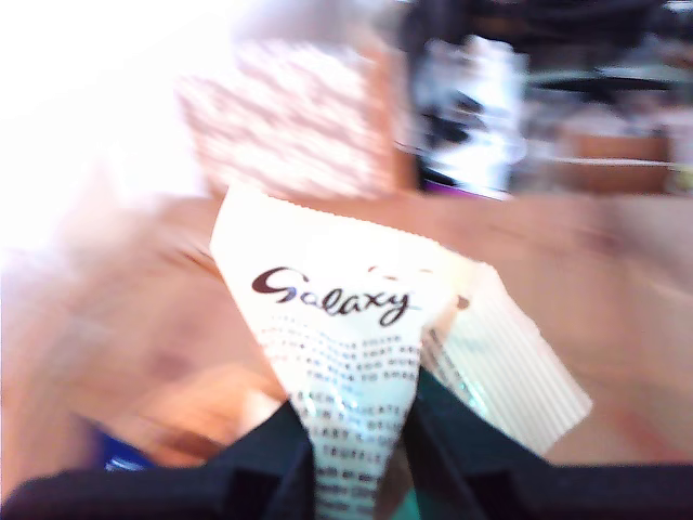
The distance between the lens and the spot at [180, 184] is 752 mm.
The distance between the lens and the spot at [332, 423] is 93 mm.
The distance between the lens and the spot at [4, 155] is 523 mm.
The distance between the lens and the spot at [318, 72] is 607 mm.
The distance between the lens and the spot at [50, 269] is 481 mm.
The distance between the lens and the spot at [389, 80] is 587 mm.
